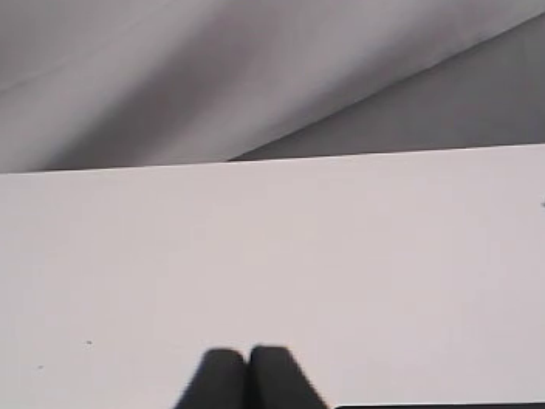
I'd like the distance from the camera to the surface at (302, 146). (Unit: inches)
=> approx. 32.8 in
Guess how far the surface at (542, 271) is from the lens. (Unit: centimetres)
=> approx. 49.3 cm
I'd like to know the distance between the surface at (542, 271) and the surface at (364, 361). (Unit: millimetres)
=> approx. 143 mm
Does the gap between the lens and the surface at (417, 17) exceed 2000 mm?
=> nope
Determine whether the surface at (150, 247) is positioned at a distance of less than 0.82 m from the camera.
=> yep
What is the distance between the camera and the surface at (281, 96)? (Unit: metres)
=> approx. 0.794 m
